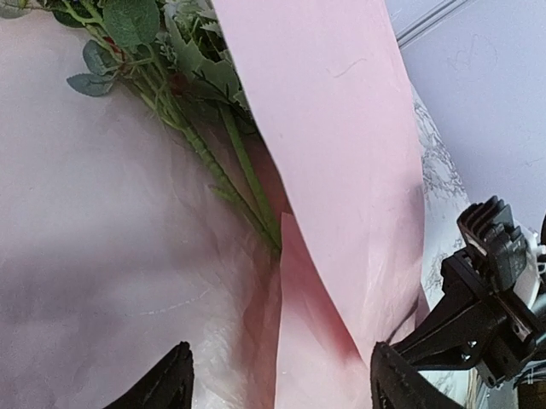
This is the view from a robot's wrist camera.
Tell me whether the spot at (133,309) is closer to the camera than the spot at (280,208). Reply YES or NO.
YES.
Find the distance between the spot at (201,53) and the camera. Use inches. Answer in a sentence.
The camera is 5.8 inches from the spot at (201,53).
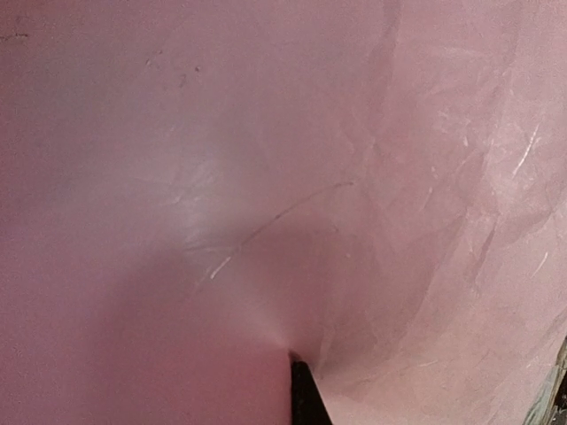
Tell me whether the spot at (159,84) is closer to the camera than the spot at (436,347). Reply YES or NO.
YES.
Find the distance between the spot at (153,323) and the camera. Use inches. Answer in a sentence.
The camera is 3.0 inches from the spot at (153,323).
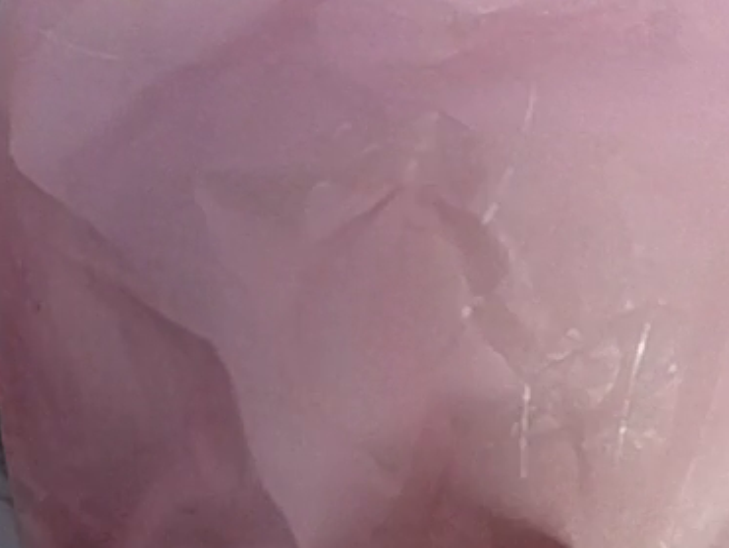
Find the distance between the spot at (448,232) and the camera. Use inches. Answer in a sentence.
The camera is 4.5 inches from the spot at (448,232).
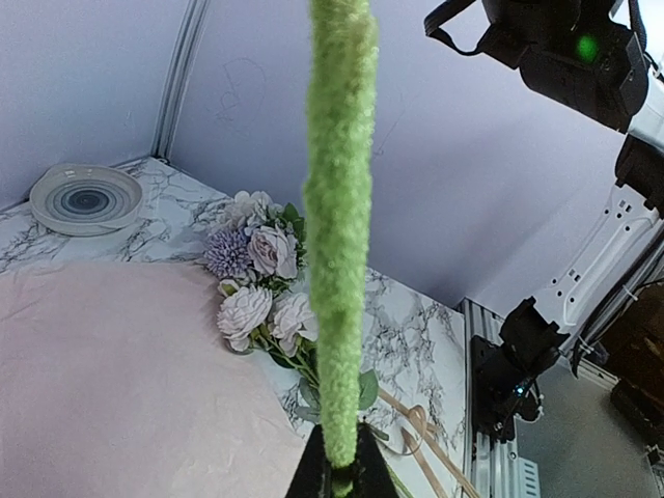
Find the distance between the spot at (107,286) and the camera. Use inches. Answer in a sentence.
The camera is 13.5 inches from the spot at (107,286).
